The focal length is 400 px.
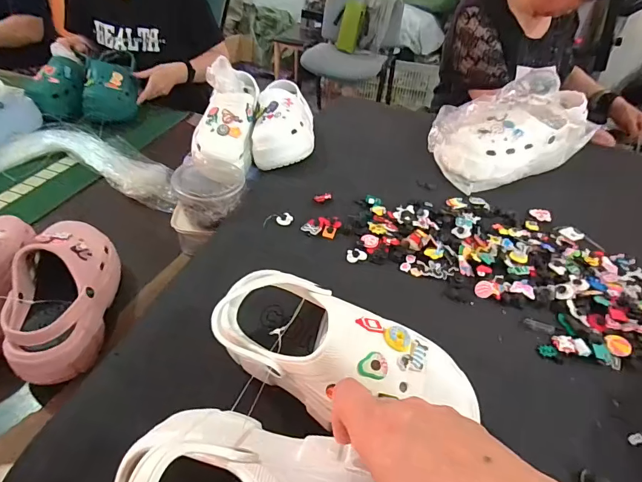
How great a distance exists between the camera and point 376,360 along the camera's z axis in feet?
1.049

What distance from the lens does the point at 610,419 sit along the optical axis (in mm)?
410

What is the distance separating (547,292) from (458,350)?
16.8cm

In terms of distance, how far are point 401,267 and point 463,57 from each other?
27.04 inches

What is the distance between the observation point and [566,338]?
1.561 feet

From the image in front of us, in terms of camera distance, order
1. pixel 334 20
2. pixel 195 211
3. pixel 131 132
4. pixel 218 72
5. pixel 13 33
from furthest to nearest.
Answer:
pixel 334 20, pixel 13 33, pixel 131 132, pixel 218 72, pixel 195 211

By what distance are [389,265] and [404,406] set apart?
0.362m

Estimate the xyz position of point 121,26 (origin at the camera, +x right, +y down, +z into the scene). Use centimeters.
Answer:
(-60.3, -64.8, 120.0)

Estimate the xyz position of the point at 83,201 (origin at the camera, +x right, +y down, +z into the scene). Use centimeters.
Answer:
(-47.8, -7.9, 80.2)

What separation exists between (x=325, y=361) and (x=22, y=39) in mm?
1498

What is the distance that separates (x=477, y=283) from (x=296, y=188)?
1.106 ft

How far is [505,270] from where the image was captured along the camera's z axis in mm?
561

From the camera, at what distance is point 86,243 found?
588 mm

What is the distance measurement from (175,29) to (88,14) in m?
0.280

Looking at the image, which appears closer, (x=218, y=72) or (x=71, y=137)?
(x=218, y=72)

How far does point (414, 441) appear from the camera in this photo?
18.8cm

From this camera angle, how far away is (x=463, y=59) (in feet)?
3.227

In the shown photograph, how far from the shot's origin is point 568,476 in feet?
1.193

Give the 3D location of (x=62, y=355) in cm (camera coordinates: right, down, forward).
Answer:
(-31.0, 13.8, 47.8)

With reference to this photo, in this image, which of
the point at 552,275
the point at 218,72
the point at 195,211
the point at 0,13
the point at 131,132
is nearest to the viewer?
the point at 552,275

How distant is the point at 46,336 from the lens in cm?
46.9

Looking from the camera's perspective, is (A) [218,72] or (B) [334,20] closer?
(A) [218,72]

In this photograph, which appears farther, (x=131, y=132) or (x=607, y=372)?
(x=131, y=132)
